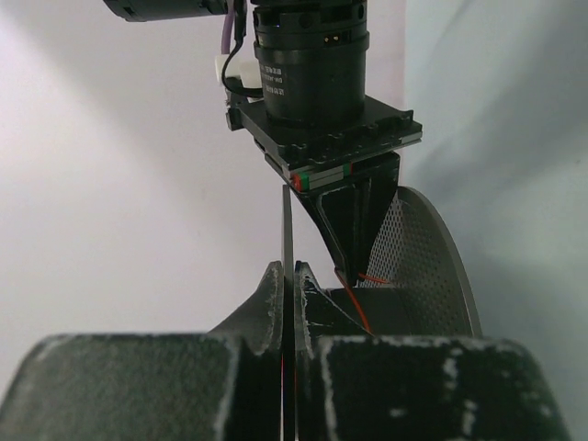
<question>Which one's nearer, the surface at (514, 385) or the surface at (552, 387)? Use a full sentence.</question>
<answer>Comparing the surface at (514, 385) and the surface at (552, 387), the smaller distance from the camera belongs to the surface at (514, 385).</answer>
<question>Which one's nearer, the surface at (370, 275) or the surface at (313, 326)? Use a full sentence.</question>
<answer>Comparing the surface at (370, 275) and the surface at (313, 326), the smaller distance from the camera belongs to the surface at (313, 326).</answer>
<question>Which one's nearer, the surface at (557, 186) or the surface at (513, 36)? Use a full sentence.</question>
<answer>Comparing the surface at (557, 186) and the surface at (513, 36), the smaller distance from the camera belongs to the surface at (557, 186).</answer>
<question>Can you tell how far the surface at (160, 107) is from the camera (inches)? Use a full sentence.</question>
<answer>From the viewpoint of this photo, the surface at (160, 107) is 16.7 in away.</answer>
